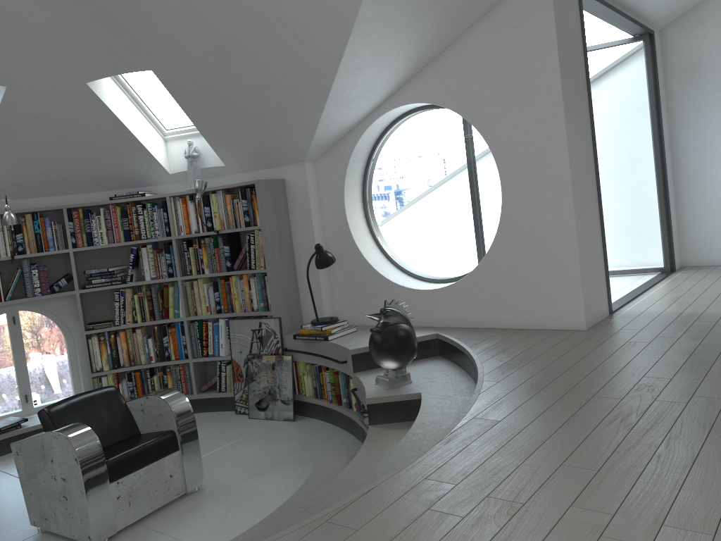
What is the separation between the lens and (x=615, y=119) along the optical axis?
2655 centimetres

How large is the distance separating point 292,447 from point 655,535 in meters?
3.28

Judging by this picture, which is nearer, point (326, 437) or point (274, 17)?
point (274, 17)

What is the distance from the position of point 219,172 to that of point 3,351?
2703 cm

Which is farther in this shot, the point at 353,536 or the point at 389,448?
the point at 389,448

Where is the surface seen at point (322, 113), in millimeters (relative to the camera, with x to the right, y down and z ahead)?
(-289, -1042, 4693)

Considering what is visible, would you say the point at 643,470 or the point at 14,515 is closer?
the point at 643,470

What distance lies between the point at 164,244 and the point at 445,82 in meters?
2.95

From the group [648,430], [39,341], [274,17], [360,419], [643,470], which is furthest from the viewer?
[39,341]

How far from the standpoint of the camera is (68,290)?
578cm

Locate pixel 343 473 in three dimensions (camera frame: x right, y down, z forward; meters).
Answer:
(-0.09, 1.14, 3.22)

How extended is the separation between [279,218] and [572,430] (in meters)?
3.55

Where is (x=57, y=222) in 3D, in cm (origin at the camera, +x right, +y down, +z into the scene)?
(-283, -27, 583)

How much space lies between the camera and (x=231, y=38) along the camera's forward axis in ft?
13.6

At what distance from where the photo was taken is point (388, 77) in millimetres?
4631

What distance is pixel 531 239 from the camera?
14.4 feet

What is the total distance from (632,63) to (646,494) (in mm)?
27707

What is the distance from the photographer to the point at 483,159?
41.0 meters

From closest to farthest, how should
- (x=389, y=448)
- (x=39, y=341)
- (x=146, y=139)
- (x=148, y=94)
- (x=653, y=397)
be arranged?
(x=653, y=397)
(x=389, y=448)
(x=146, y=139)
(x=148, y=94)
(x=39, y=341)

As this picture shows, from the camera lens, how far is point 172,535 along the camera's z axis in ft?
11.5

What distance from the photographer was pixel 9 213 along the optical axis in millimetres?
5096

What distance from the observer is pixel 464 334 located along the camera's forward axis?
4546mm

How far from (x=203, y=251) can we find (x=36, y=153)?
162cm
